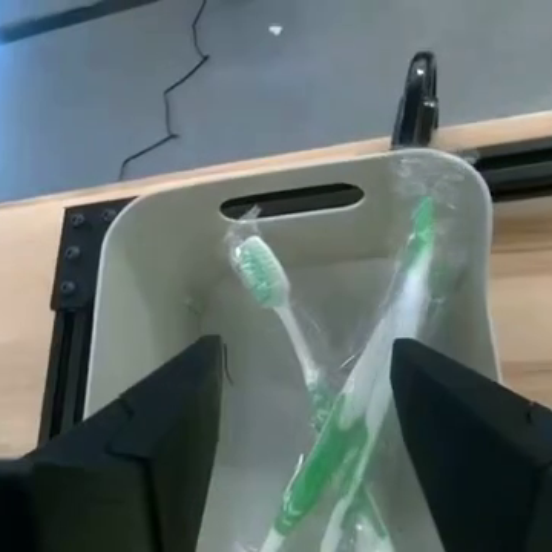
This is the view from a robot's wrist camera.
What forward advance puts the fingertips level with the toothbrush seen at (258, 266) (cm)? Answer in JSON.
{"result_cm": 9.0}

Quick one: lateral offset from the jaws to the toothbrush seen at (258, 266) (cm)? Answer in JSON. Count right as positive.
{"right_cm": -1.1}

